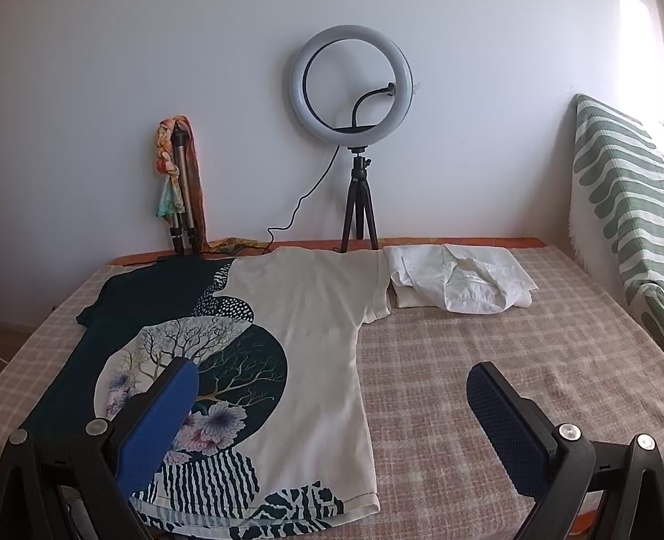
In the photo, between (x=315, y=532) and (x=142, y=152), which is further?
(x=142, y=152)

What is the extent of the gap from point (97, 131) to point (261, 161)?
466 mm

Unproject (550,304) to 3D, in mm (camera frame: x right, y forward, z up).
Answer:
(378, 467, -62)

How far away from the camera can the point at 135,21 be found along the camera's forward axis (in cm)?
48.7

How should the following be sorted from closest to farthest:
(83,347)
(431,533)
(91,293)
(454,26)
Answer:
(431,533) → (83,347) → (454,26) → (91,293)

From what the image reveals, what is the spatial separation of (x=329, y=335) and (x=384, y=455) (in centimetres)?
19.6

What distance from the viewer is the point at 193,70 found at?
1.858ft

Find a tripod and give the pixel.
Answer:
[359,196]

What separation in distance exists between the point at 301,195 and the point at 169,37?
1.644ft

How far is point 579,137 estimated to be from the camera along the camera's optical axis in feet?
1.856

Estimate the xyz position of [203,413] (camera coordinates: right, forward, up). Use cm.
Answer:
(-14.7, 32.5, -16.4)

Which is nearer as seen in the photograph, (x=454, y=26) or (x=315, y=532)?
(x=315, y=532)

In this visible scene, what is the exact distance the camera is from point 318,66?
57.3 centimetres

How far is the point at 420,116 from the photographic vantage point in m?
0.624

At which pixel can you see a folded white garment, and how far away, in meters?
(465,284), 0.465 meters

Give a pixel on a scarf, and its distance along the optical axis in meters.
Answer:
(170, 197), 0.644 meters

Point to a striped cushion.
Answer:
[644,226]

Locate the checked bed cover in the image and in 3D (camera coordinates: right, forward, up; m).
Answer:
(452, 373), at (0.148, 0.363, -0.127)

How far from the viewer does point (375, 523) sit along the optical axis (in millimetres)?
213

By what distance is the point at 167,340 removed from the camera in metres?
0.438

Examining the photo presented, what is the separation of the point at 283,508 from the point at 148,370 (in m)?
0.266

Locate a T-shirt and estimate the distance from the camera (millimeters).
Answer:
(317,321), 471 millimeters

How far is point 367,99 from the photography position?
60.6 cm
